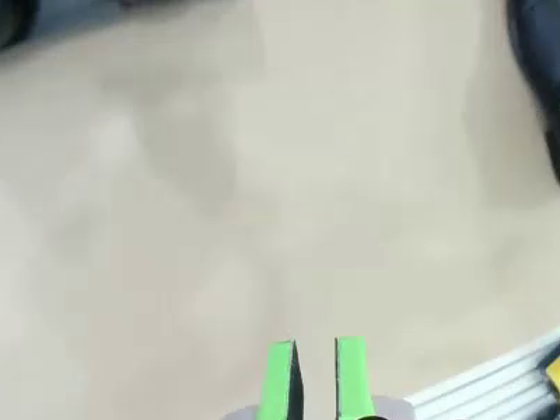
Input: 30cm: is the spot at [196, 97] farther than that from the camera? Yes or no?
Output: Yes.
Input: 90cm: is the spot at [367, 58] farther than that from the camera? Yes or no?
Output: No.
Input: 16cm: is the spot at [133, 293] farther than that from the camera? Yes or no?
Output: Yes.
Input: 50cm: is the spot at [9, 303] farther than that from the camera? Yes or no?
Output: No.
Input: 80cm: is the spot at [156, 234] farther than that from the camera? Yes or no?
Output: No.
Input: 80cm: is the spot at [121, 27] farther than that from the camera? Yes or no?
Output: No.
